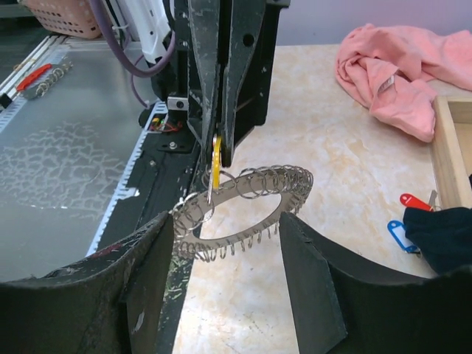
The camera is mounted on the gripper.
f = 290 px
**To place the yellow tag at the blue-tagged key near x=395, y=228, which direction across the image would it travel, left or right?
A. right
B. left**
A

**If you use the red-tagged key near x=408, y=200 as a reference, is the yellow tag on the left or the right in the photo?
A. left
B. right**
A

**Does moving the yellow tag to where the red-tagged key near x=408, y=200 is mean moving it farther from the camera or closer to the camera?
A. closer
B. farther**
B

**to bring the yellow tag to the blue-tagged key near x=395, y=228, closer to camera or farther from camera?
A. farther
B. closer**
A

